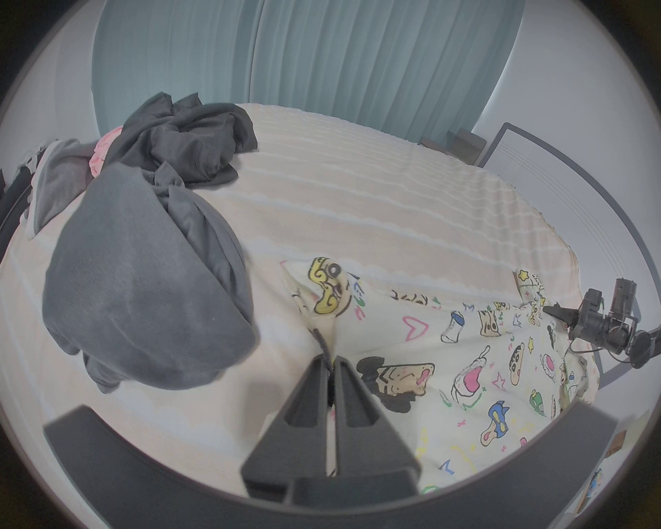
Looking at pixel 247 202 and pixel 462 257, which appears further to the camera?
pixel 462 257

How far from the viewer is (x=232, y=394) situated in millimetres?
87

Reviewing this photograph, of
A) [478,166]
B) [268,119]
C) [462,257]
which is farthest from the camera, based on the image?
[478,166]

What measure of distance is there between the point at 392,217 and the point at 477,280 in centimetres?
15.5

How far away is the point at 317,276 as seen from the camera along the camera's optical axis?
129 mm

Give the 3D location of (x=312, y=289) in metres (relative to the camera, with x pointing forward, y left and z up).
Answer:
(0.124, 0.012, -0.017)

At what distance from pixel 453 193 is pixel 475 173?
0.406 metres

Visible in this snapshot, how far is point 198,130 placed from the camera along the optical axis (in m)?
0.184

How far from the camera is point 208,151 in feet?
0.561

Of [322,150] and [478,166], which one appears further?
[478,166]

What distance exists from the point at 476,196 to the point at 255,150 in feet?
2.194

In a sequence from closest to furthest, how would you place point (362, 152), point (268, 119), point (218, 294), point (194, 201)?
point (218, 294)
point (194, 201)
point (362, 152)
point (268, 119)

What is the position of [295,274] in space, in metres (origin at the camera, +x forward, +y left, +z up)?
(0.131, 0.026, -0.007)

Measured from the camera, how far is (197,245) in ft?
0.317

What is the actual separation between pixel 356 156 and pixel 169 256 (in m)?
0.444

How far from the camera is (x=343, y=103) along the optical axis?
957 millimetres

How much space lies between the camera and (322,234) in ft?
0.627

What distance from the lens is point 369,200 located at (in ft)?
0.866

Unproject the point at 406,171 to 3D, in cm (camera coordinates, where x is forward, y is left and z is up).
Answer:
(41.9, -20.4, 24.9)

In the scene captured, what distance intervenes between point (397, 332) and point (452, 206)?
1.234ft

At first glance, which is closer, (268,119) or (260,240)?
(260,240)

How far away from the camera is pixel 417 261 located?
0.201 metres

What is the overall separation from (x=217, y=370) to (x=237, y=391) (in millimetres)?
19
